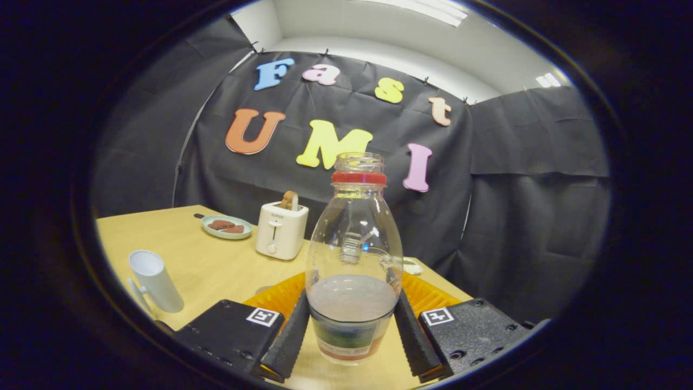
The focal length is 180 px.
* **point <427, 274> depth (centimeters):** 53.8
* **estimated depth of the table at <216, 265> (centimeters):** 29.6
* **point <243, 273> or point <430, 150> nearer camera:** point <243, 273>
* **bottle position in the image:** <352, 259>
